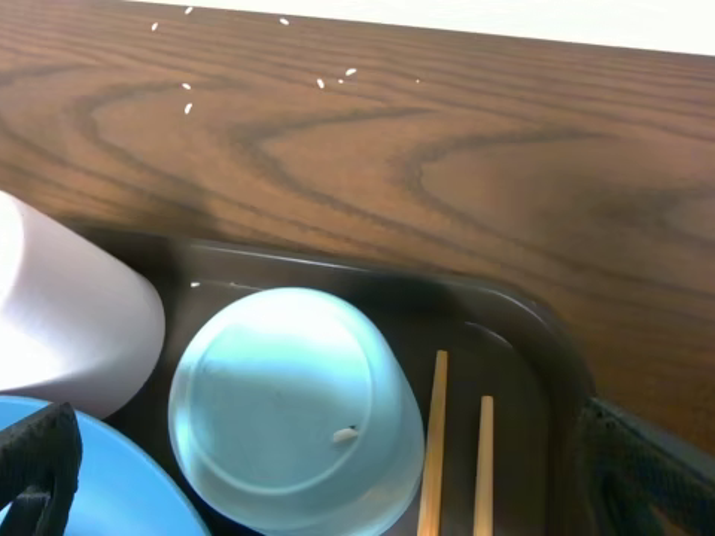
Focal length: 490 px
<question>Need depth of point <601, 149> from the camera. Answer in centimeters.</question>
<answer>24.5</answer>
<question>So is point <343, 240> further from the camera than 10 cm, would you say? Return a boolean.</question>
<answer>True</answer>
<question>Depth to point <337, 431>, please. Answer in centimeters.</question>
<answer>10.9</answer>
